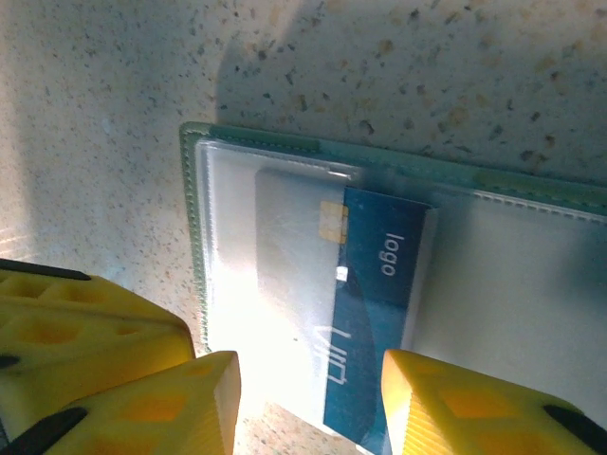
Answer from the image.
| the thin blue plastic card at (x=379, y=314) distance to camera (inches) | 4.0 |
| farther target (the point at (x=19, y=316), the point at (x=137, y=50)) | point at (x=137, y=50) |
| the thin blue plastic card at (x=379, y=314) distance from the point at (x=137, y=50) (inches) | 5.5 |
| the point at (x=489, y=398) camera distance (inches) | 2.7 |
